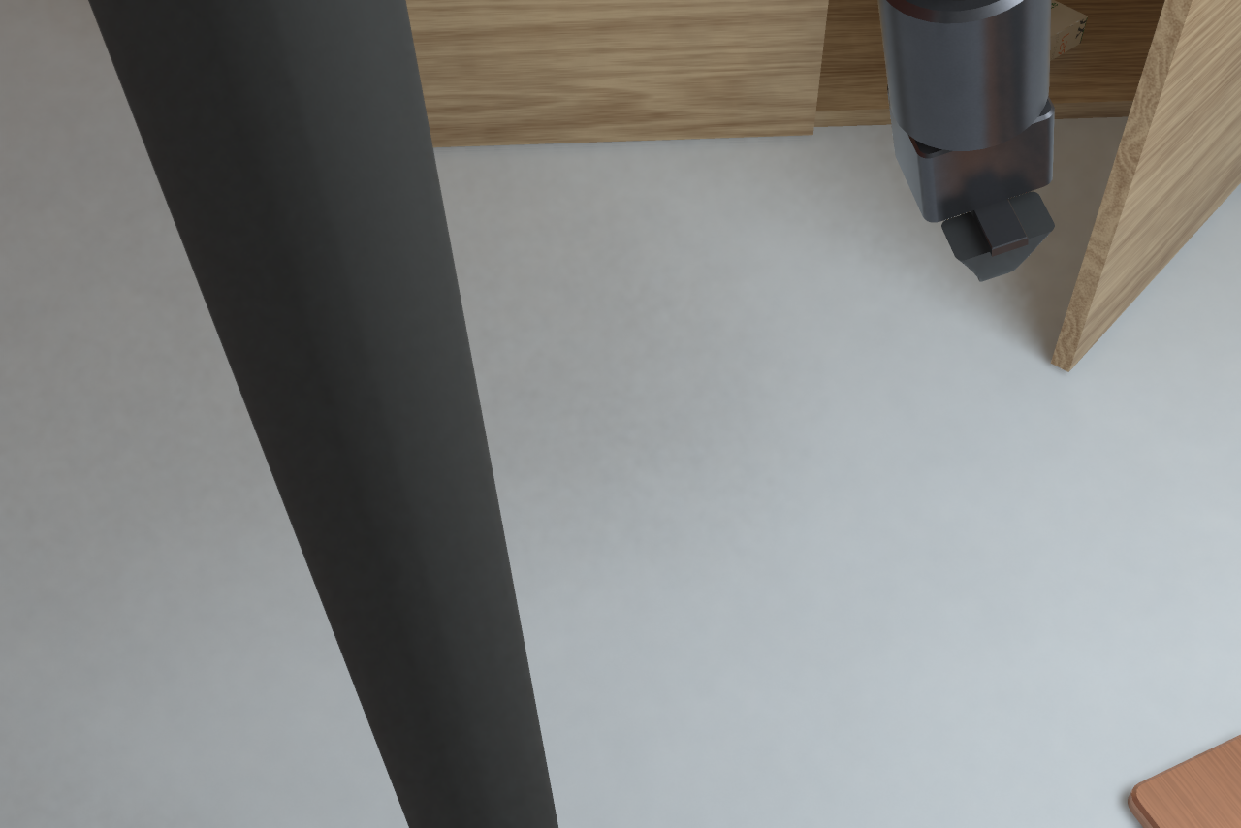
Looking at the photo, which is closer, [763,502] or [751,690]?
[751,690]

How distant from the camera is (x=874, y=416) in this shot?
91.0 cm

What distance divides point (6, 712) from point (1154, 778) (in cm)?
63.0

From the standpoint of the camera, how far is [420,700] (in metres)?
0.340

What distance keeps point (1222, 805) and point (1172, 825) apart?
0.031 m

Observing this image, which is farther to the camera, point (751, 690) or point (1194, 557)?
point (1194, 557)

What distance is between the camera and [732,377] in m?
0.936

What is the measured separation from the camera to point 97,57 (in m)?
1.220

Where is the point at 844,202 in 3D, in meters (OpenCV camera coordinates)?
(0.177, -0.168, 1.068)

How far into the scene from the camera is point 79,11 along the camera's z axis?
127.5cm

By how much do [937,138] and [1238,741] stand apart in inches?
15.71

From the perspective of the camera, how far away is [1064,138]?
1124 mm

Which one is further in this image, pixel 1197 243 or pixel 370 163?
pixel 1197 243

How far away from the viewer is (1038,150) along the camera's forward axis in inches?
22.15

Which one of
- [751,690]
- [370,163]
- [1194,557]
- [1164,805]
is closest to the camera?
[370,163]

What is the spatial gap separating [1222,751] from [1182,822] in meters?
0.052

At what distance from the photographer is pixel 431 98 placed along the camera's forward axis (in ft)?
3.552

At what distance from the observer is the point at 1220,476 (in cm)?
87.1

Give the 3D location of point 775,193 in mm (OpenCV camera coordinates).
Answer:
(123, -176, 1076)

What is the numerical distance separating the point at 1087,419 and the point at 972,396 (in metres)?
0.076

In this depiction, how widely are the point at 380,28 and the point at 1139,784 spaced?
0.644 meters

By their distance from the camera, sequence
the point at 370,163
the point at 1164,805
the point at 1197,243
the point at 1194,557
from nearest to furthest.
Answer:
the point at 370,163 < the point at 1164,805 < the point at 1194,557 < the point at 1197,243

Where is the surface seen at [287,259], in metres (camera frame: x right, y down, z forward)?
(-0.056, -0.026, 0.226)
